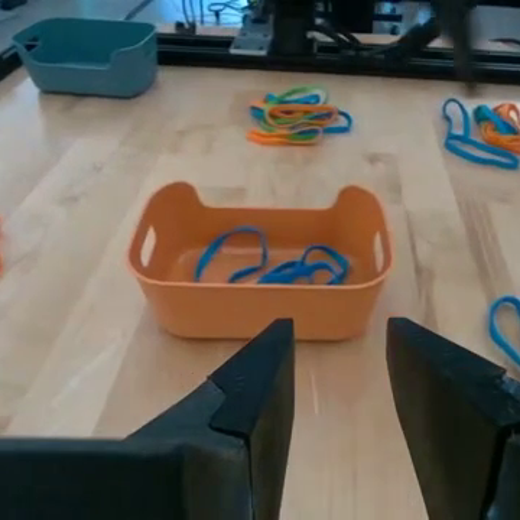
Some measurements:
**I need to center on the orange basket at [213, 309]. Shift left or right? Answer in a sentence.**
Measured against the claw, the orange basket at [213, 309] lies left.

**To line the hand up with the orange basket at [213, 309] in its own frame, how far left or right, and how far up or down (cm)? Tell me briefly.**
Move the gripper 5.7 cm left and 5.9 cm down.

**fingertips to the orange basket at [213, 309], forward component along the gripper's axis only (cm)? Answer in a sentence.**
The forward offset of the orange basket at [213, 309] from the gripper's fingertips along the tool axis is 14.2 cm.

